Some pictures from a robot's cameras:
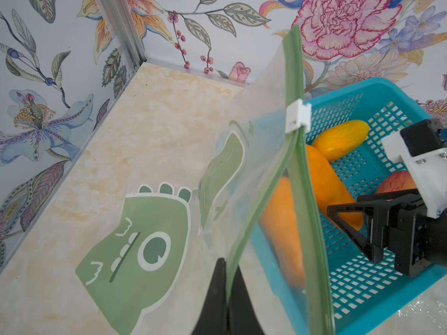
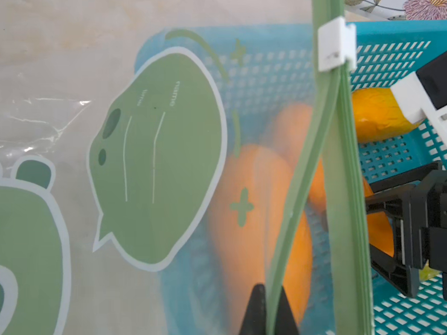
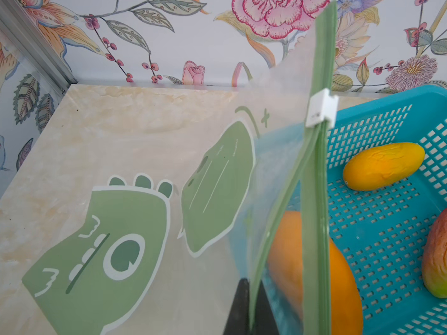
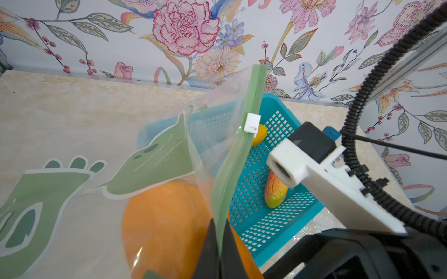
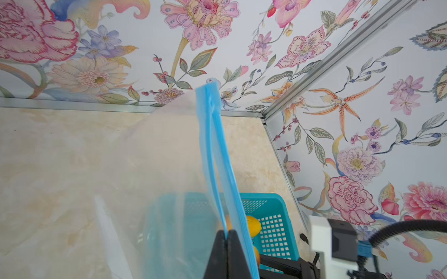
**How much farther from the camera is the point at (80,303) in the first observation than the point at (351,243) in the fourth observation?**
7.5 in

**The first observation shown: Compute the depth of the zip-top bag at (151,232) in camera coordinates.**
12.4 in

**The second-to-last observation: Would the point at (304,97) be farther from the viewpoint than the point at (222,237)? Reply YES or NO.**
YES

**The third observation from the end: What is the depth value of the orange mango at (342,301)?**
7.4 in

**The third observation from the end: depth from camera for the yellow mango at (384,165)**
10.5 in

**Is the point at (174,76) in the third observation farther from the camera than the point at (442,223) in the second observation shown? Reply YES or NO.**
YES

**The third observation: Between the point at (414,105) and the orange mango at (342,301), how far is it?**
10.7 in

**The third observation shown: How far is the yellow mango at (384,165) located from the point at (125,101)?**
18.1 in

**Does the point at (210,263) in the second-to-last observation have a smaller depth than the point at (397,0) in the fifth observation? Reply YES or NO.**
YES

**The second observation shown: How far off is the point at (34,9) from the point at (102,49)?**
2.8 in

